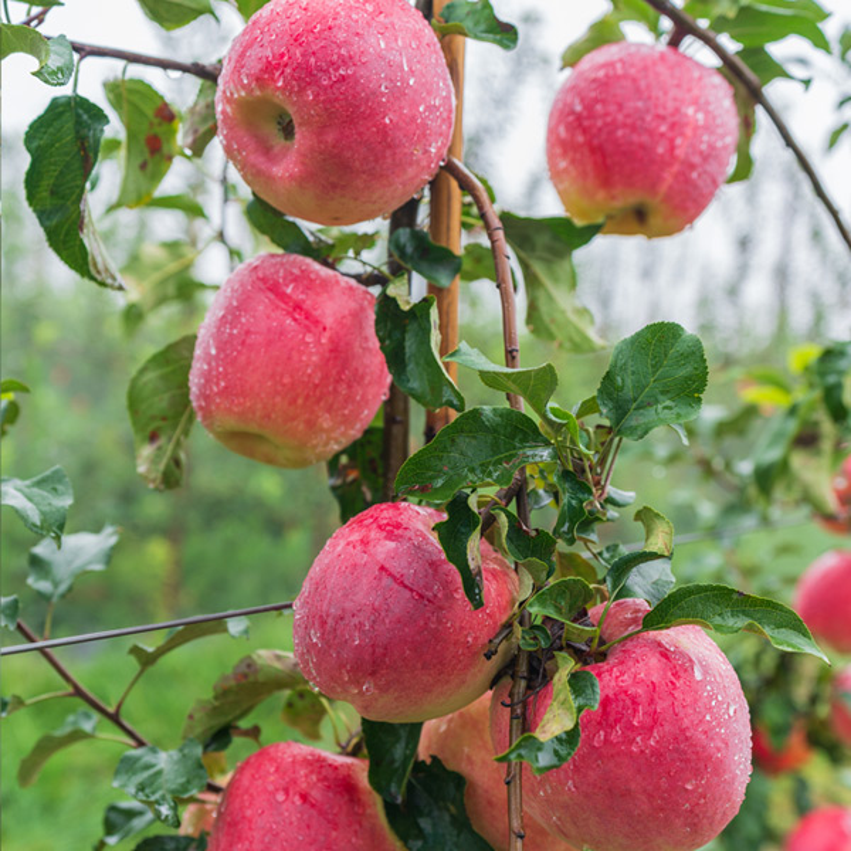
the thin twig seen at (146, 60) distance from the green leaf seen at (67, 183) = 6 cm
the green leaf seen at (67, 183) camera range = 50 cm
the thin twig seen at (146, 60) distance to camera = 52 cm
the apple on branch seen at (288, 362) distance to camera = 53 cm
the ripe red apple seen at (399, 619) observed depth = 45 cm
